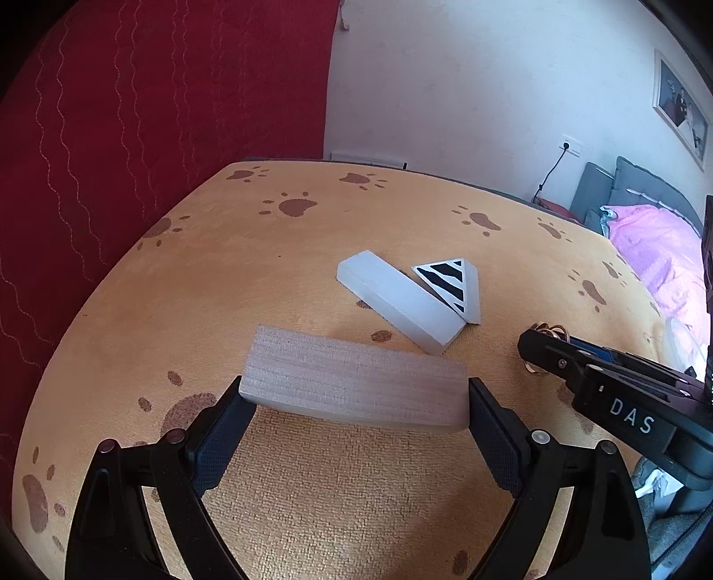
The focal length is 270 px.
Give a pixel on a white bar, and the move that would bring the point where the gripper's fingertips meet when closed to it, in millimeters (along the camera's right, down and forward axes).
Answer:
(399, 306), offset (26, -33, 35)

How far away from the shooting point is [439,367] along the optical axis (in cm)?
10.5

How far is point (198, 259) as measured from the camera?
0.199 metres

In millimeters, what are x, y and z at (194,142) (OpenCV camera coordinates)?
(-226, -224, 285)

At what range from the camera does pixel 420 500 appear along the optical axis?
0.327ft

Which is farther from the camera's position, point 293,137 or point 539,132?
point 539,132

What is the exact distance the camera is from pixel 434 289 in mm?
177

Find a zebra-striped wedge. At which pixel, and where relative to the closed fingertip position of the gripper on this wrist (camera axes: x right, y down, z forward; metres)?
(452, 286), offset (0.061, -0.046, 0.038)

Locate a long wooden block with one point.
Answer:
(354,384)

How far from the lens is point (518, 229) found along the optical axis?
1.008ft

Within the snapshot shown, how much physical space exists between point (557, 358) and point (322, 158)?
1.473m

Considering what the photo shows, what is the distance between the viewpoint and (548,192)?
125.2 cm

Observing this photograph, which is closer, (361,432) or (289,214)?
(361,432)

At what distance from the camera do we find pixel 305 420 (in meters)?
0.123

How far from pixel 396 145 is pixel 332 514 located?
4.940 ft

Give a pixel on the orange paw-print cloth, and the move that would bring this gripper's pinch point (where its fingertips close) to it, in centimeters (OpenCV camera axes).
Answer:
[223, 277], offset (-10.0, -5.4, 5.7)

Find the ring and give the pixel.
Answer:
(551, 331)

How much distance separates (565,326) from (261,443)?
9.64 inches

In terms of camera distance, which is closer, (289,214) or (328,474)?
(328,474)

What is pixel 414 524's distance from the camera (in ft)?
0.298

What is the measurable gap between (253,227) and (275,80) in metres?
0.541

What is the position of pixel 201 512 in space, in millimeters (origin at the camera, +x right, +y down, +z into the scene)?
(-35, 47, 41)
